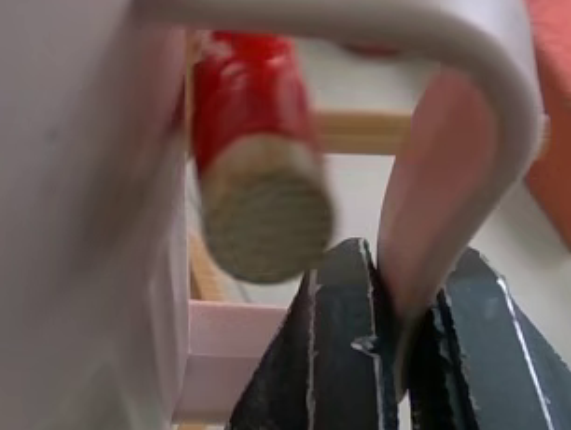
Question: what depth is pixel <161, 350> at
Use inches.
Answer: 4 inches.

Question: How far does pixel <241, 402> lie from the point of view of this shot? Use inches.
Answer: 3 inches.

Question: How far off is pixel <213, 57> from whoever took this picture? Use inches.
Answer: 3 inches.

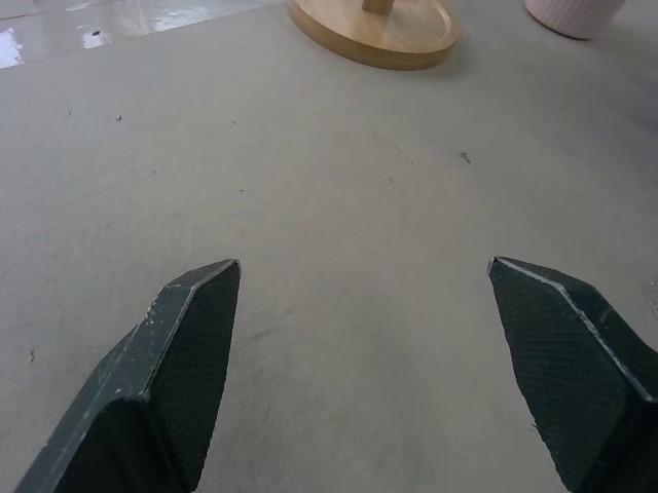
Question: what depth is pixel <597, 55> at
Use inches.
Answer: 13 inches.

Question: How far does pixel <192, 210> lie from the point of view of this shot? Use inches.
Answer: 6 inches.

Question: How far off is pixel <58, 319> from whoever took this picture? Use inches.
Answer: 5 inches.

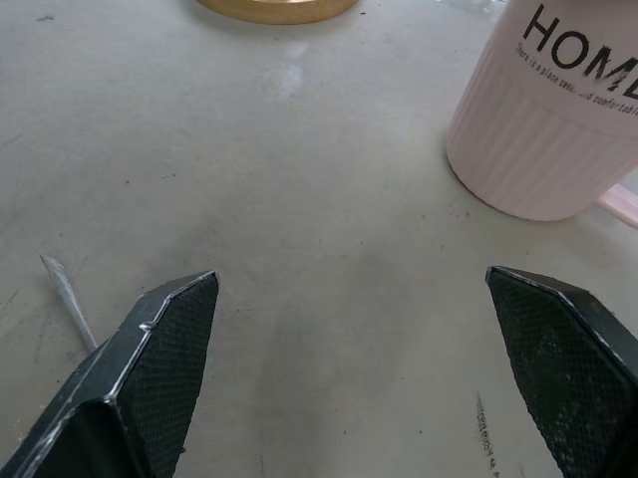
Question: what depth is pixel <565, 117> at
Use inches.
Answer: 5 inches.

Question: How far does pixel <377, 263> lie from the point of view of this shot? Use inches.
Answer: 6 inches.

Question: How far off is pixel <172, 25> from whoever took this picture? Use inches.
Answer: 9 inches.

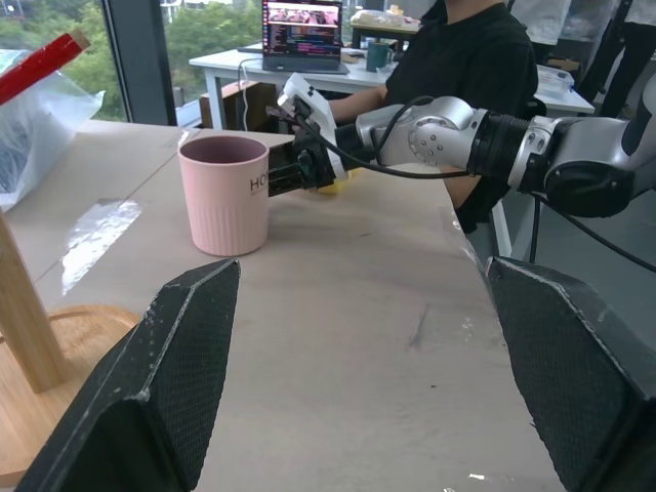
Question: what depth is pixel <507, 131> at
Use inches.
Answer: 14 inches.

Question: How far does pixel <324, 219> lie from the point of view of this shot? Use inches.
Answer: 18 inches.

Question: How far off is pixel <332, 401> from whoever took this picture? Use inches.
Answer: 10 inches.

